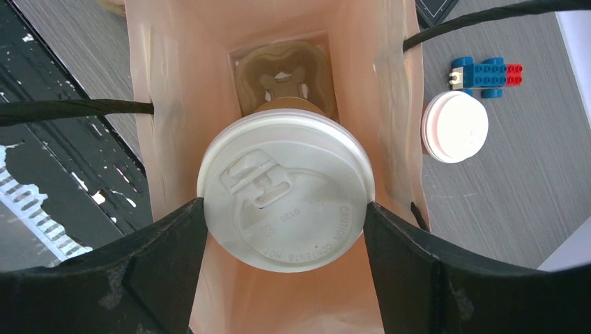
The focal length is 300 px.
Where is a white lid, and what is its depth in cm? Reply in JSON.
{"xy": [286, 187], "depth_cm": 13.8}
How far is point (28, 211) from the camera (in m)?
0.321
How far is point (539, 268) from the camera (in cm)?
59.3
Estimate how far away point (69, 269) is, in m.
0.066
